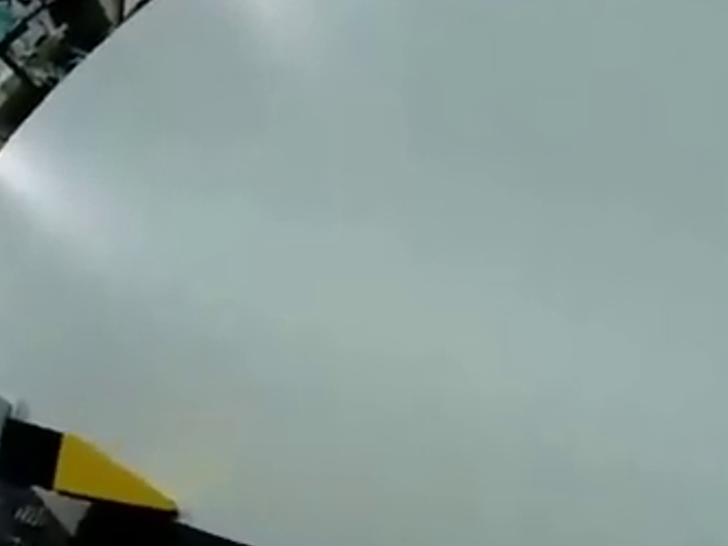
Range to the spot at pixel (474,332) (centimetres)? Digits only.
15.8

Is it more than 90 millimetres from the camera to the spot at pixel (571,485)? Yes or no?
Yes.

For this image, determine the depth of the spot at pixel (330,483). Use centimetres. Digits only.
14.1

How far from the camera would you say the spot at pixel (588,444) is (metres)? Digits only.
0.124

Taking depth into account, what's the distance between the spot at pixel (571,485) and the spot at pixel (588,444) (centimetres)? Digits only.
1.4

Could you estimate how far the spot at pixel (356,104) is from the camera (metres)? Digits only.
0.261

